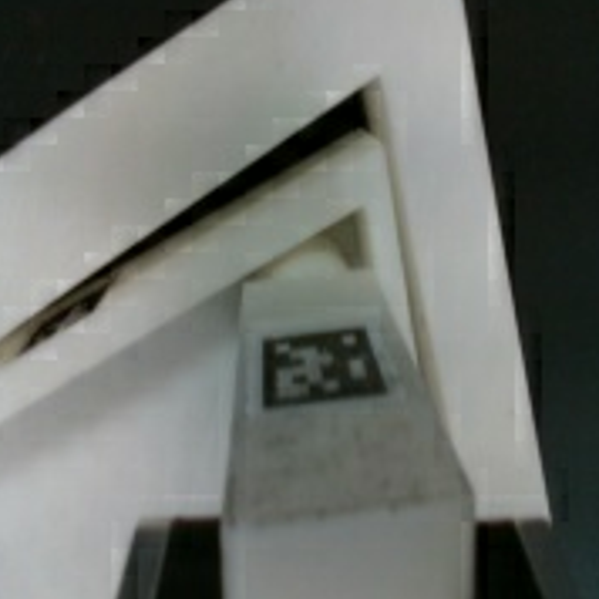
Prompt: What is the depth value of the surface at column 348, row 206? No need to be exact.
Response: 5 in

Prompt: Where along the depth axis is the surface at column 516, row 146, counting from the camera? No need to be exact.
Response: 6 in

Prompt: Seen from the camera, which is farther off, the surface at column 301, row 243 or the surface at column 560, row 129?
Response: The surface at column 560, row 129

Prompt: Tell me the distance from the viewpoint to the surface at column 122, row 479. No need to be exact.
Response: 6 in

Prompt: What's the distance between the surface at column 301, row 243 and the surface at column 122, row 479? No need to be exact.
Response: 3 in

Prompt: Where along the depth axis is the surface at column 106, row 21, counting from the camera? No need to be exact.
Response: 5 in

